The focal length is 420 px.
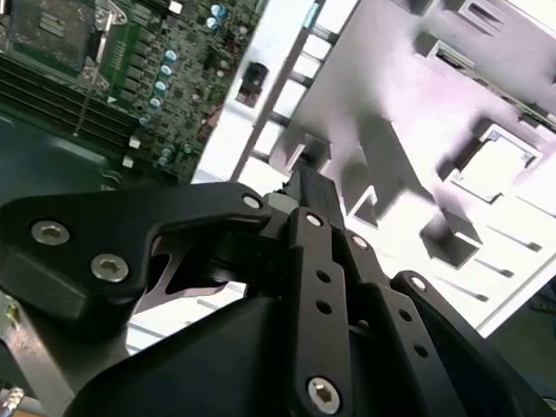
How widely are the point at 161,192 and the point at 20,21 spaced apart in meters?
0.31

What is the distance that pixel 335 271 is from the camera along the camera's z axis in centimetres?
10.1

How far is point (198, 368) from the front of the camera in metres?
0.07

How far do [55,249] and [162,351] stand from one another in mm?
27

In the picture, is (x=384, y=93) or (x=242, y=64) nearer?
(x=242, y=64)

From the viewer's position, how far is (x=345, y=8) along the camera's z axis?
0.32 m

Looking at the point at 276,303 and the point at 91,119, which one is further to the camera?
the point at 91,119

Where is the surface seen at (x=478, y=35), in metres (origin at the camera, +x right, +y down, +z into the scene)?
(0.156, -0.134, 0.323)

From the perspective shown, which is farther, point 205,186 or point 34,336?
point 205,186

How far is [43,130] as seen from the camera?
36.6cm

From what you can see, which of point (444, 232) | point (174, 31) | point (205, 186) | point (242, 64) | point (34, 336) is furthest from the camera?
point (444, 232)

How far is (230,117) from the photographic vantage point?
7.73 inches

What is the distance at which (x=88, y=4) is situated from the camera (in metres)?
0.31

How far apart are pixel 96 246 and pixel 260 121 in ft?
0.95

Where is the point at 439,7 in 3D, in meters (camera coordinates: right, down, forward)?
(0.122, -0.151, 0.314)

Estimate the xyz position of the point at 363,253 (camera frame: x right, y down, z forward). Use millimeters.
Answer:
(26, 13, 125)

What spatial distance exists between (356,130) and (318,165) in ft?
0.17

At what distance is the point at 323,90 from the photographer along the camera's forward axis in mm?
351

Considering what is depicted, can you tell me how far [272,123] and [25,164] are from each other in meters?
0.20

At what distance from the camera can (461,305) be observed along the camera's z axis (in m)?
0.47

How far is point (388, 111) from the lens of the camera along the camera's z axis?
1.170 feet

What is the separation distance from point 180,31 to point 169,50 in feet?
0.06

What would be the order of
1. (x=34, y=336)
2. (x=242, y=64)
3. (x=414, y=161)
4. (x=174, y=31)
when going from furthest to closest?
(x=414, y=161) > (x=174, y=31) > (x=242, y=64) > (x=34, y=336)
